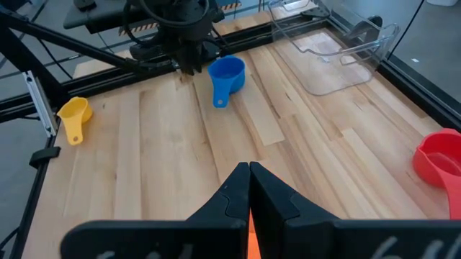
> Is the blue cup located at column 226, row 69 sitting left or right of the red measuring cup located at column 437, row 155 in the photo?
left
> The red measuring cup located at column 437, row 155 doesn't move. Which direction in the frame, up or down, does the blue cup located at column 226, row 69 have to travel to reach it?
down
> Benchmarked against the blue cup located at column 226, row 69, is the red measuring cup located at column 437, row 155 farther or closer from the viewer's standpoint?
closer
